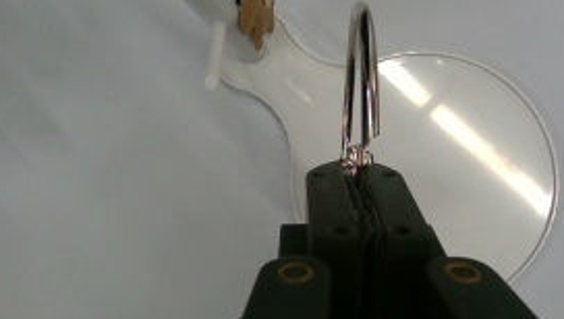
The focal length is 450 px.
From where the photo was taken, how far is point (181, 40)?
0.340 meters

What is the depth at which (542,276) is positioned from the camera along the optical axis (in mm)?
276

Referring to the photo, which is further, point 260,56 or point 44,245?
point 44,245

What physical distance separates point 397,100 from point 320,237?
0.233m

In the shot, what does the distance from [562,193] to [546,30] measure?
10.8 cm

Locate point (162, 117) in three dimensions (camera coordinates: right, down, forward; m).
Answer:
(-0.087, -0.031, 0.339)

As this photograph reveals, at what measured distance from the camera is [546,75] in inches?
11.16

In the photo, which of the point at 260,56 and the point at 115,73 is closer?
the point at 260,56

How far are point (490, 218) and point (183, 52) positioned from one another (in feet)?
0.798

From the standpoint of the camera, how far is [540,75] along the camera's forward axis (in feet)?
0.933

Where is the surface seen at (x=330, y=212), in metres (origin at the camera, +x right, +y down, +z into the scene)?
(0.010, 0.011, 0.092)

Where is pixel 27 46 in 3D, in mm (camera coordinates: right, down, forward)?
(-197, -88, 367)

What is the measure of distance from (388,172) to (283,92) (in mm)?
200

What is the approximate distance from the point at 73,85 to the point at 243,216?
0.167 metres

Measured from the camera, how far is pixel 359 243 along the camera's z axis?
8.5 centimetres

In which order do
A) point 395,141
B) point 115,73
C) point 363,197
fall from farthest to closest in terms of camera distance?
point 115,73 → point 395,141 → point 363,197

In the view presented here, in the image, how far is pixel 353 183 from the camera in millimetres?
124

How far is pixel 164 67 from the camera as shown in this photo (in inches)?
13.44

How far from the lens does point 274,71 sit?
0.318 metres

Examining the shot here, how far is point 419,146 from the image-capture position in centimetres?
29.3

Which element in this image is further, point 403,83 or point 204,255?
point 204,255

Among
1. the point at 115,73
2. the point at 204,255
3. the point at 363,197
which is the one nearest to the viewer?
the point at 363,197

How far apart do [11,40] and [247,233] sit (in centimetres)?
24.3
